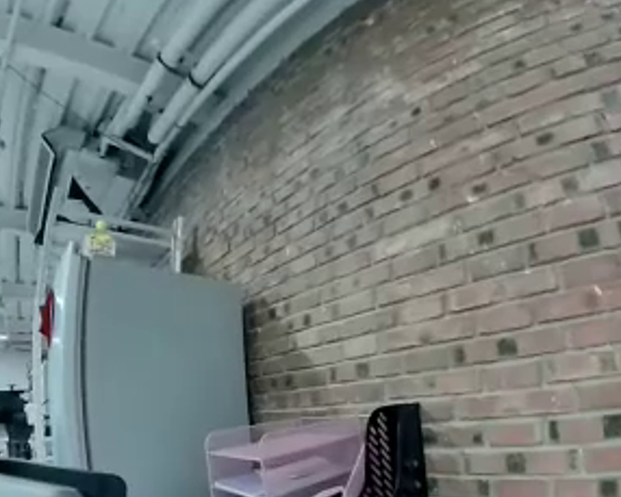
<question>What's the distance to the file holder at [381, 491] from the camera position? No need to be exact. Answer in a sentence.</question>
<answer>Relative to the camera, the file holder at [381, 491] sits at a depth of 547 mm.</answer>
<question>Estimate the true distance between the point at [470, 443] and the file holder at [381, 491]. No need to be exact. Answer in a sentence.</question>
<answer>In the real scene, the point at [470, 443] and the file holder at [381, 491] are separated by 221 mm, point to point.</answer>
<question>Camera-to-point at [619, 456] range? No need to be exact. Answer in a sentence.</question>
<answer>The range from the camera to the point at [619, 456] is 330 mm.</answer>
